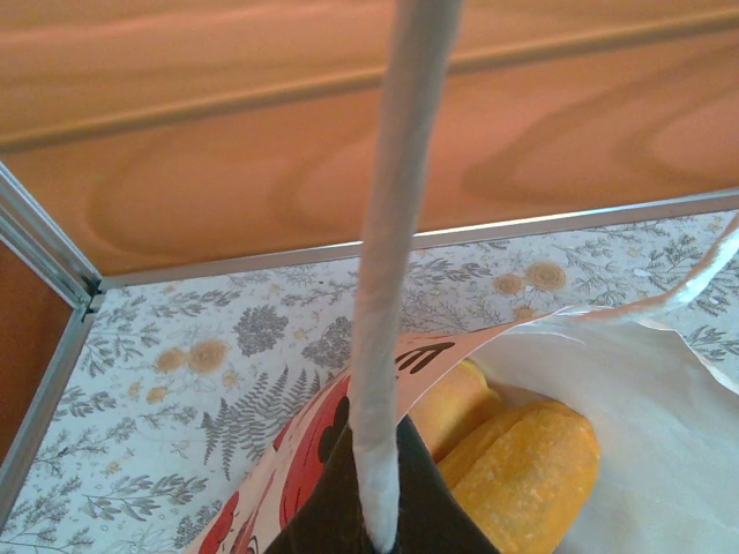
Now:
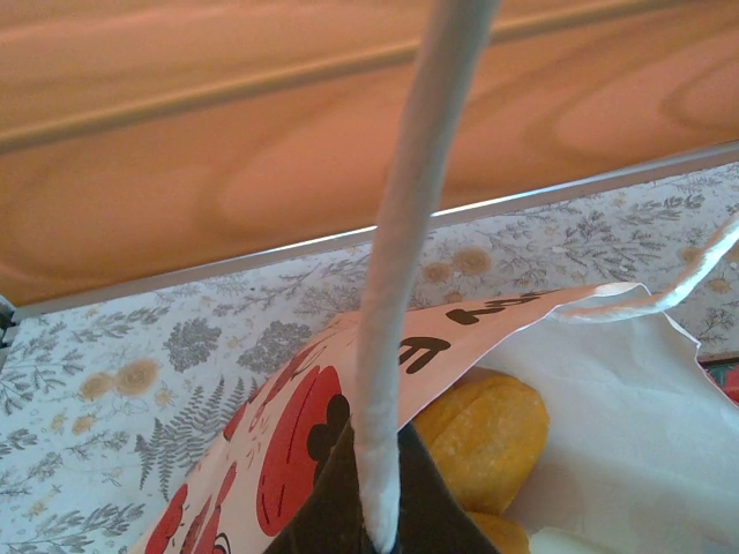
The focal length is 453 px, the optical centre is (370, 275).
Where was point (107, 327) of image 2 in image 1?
[183, 305]
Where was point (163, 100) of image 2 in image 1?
[255, 93]
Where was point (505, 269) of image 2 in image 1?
[580, 288]
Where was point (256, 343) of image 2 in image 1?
[321, 336]
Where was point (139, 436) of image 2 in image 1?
[205, 414]
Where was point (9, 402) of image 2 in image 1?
[94, 365]
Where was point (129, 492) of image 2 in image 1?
[194, 465]
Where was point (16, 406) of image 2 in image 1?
[99, 370]
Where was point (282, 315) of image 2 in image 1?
[348, 312]
